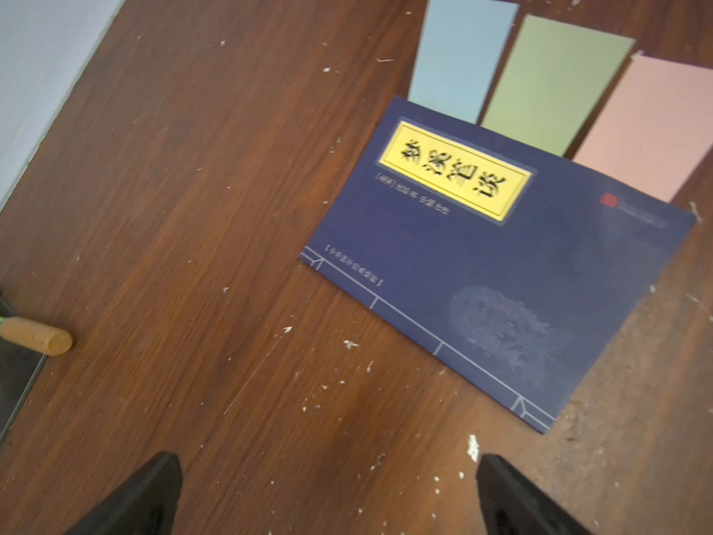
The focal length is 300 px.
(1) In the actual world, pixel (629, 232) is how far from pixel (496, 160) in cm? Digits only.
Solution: 8.4
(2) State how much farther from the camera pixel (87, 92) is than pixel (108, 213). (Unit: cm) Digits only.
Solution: 5.4
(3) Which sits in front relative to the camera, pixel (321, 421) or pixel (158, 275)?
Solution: pixel (321, 421)
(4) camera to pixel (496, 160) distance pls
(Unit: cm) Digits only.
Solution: 21.5
